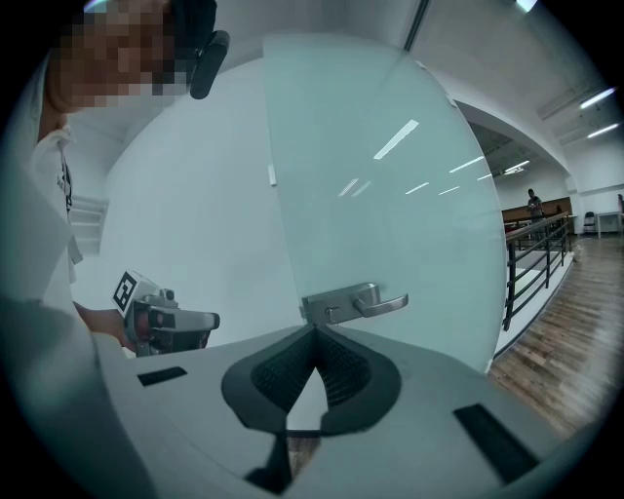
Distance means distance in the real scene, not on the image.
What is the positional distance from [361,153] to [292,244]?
0.295 metres

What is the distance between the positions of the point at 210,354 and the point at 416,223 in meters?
0.444

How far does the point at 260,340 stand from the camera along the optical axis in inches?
3.20

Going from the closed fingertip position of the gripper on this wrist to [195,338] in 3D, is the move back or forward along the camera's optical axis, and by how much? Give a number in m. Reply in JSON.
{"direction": "forward", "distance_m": 0.053}

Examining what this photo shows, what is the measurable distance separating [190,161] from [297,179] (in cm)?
50.5

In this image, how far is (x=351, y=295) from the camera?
1.010ft

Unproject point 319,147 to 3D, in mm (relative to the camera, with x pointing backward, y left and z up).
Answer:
(-330, -12, 263)

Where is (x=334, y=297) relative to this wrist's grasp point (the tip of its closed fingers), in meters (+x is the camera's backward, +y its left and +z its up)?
(-0.198, -0.051, -0.048)

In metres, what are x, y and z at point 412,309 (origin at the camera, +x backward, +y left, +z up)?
(-0.335, -0.263, -0.158)

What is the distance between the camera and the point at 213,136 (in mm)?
434

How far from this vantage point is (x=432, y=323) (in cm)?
34.1

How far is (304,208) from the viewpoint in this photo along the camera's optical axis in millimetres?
320

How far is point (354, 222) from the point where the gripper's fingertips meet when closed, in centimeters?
26.8

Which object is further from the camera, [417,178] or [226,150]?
[226,150]

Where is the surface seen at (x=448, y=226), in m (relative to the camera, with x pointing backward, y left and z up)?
(-0.346, -0.396, 0.071)

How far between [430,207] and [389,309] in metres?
0.309

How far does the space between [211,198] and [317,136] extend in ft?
1.304

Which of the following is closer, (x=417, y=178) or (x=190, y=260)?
(x=417, y=178)

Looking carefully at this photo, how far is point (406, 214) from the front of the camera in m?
0.337

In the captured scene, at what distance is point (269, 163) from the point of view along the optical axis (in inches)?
17.39

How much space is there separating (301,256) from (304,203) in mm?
121

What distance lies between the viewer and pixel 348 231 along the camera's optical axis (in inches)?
12.80

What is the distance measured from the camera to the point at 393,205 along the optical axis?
1.100 feet

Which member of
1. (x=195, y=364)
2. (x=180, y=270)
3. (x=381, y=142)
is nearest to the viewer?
(x=195, y=364)

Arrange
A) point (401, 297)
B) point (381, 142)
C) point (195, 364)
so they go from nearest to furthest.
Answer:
point (195, 364)
point (401, 297)
point (381, 142)

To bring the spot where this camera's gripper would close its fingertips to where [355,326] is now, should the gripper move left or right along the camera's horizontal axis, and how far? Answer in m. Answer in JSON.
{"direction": "right", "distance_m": 0.105}
